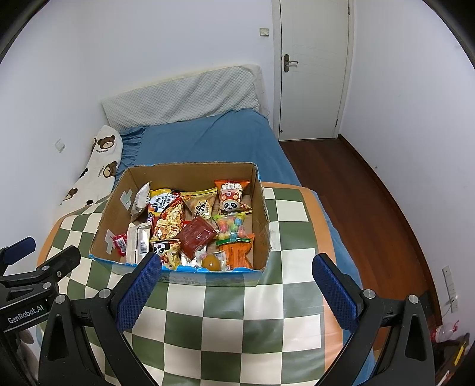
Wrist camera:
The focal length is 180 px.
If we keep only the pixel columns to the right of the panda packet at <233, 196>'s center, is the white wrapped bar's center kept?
no
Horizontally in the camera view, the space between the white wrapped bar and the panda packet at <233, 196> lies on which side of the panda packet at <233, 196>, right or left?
left
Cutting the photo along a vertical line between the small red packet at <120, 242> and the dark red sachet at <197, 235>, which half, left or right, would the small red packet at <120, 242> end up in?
left
